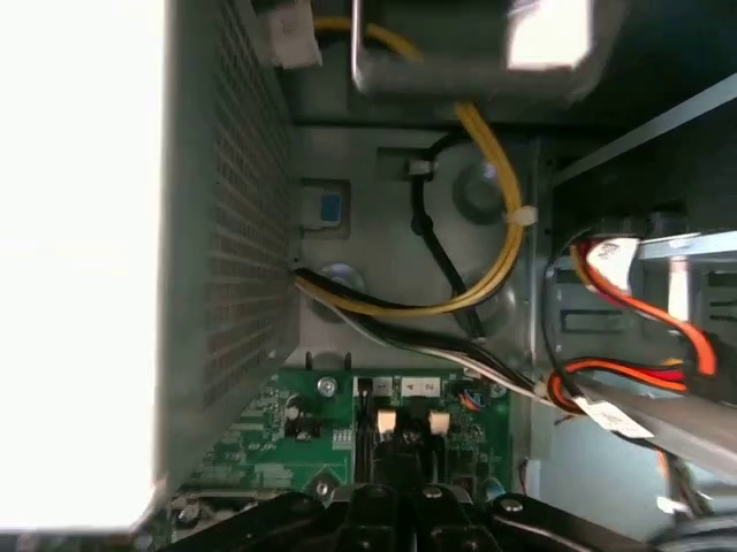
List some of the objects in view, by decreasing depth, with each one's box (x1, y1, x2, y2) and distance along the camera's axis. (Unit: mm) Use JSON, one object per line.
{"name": "black cable", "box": [517, 457, 530, 496], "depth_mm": 206}
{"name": "black cable", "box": [411, 130, 485, 338], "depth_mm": 205}
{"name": "green circuit board", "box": [185, 368, 511, 501], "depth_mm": 192}
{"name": "black cable", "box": [355, 389, 375, 483], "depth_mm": 190}
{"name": "black cable", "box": [344, 313, 534, 389], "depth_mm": 189}
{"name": "black cable", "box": [431, 436, 448, 483], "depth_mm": 179}
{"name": "black cable", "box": [294, 268, 415, 308], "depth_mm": 178}
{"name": "orange cable", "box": [548, 358, 686, 408], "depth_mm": 173}
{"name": "black cable", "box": [663, 451, 713, 518], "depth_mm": 159}
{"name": "yellow cable", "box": [569, 245, 595, 291], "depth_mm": 159}
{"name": "black cable", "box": [661, 451, 690, 524], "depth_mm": 159}
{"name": "black cable", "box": [540, 228, 590, 398], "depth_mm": 139}
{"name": "black cable", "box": [316, 29, 397, 56], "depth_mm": 126}
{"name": "yellow cable", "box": [296, 17, 524, 317], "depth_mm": 123}
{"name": "orange cable", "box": [587, 264, 716, 376], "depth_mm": 123}
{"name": "gray metal bracket", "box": [350, 0, 625, 102], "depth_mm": 55}

